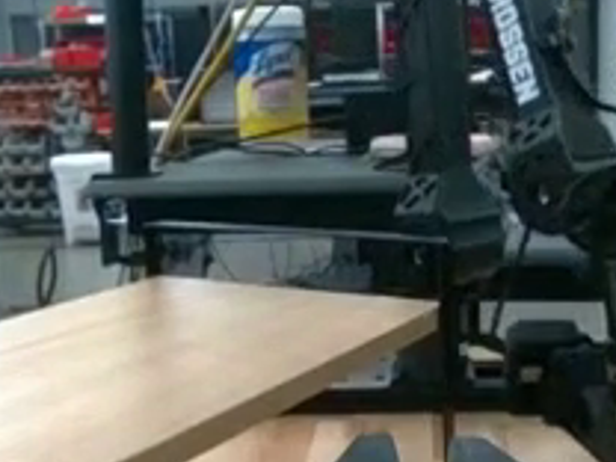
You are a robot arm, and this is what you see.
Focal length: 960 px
please estimate depth for point (x=10, y=19)
In inches, please. Roughly is fine.
Answer:
169 inches
how far away is point (x=10, y=19) from point (x=561, y=282)
In inches, please. Roughly is fine.
Answer:
149 inches
Depth estimate for point (x=31, y=116), please. In inches, please. Roughly is fine.
Answer:
163 inches
How far into the scene is point (x=463, y=60), counting from the camera, in inches? Roughly is fine.
Answer:
28 inches
Which is closest to the camera between point (x=561, y=282) and point (x=605, y=416)?
Answer:
point (x=605, y=416)
